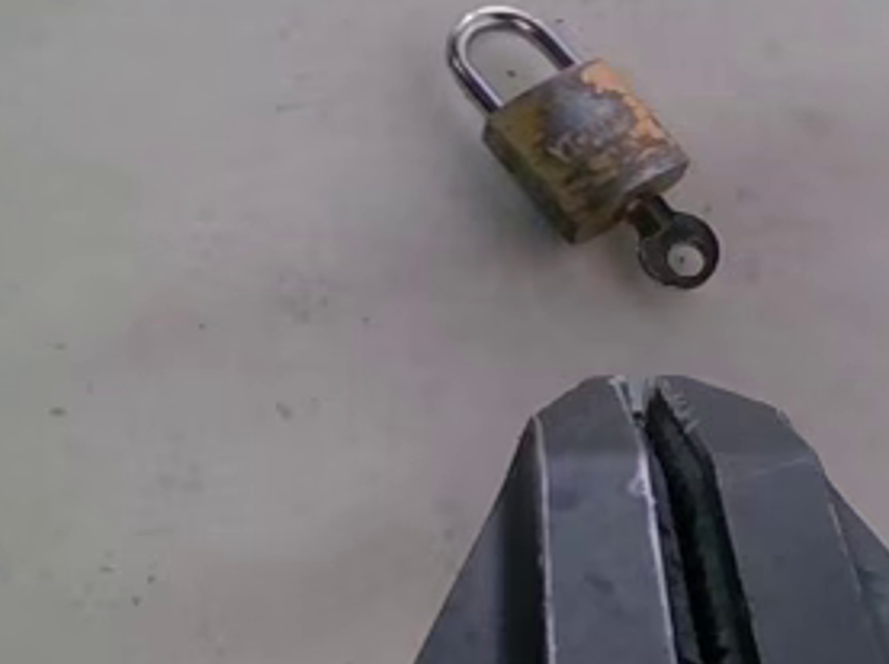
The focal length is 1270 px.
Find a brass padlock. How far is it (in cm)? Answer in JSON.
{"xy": [585, 149], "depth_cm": 19.7}
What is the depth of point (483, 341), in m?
0.193
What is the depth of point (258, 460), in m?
0.180
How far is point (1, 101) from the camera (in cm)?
19.8
